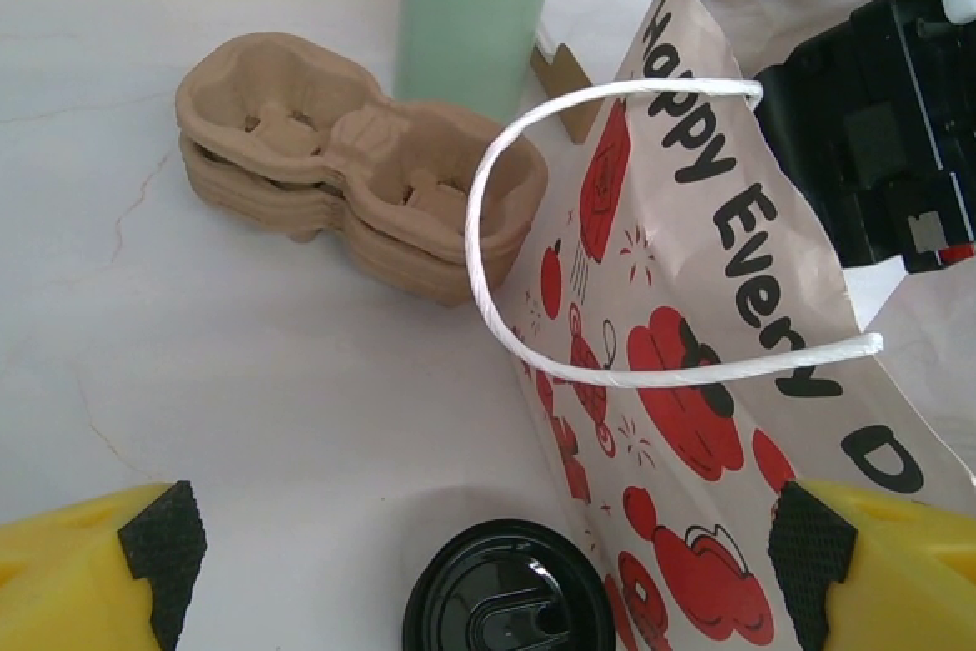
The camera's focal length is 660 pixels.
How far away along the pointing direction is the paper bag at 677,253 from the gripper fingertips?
11.1 cm
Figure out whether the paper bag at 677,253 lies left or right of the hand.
Right
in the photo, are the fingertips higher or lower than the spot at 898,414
Lower
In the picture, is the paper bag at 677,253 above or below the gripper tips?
Above
